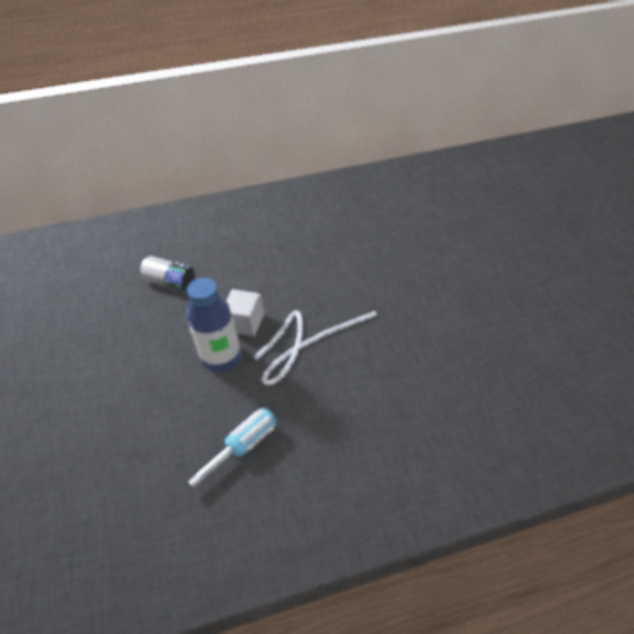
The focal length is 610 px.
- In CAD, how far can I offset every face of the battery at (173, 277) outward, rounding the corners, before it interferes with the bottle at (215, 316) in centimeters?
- Approximately 9.5cm
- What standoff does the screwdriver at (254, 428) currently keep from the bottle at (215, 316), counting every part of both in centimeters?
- Approximately 8.0cm
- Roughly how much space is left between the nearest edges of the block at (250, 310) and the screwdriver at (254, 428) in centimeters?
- Approximately 11.9cm
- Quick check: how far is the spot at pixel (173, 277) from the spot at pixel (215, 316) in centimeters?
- Approximately 16.1cm
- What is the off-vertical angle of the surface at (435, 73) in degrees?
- Approximately 0 degrees
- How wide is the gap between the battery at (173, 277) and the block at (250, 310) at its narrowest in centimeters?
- Approximately 7.6cm
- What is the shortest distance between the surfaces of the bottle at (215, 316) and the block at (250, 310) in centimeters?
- Approximately 1.4cm
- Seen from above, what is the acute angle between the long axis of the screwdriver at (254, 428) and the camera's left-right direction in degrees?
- Approximately 46 degrees
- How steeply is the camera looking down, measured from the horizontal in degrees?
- Approximately 47 degrees
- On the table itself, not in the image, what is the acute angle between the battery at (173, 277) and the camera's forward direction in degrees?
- Approximately 62 degrees
